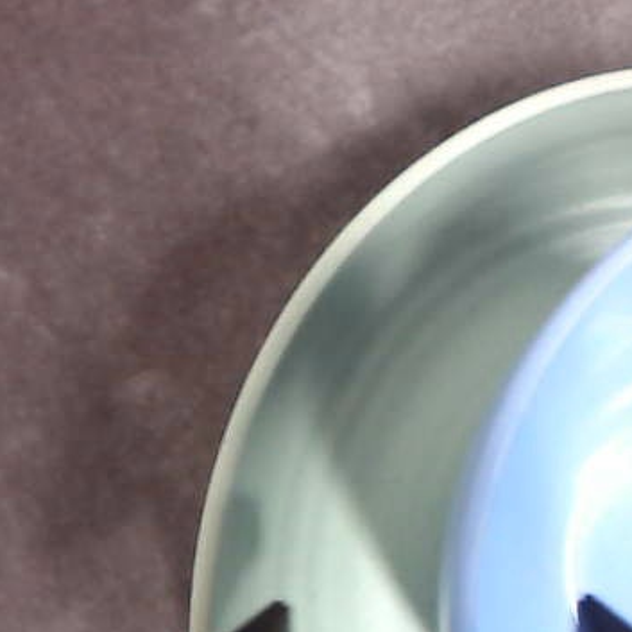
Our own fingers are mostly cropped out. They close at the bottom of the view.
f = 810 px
depth reading for the plate seen at column 392, row 350 (m):
0.15
Vertical direction from the gripper's centerline to the plate seen at column 392, row 350 in wrist view:
up
the plate seen at column 392, row 350 L-R distance from jaws (m; positive means right):
-0.01
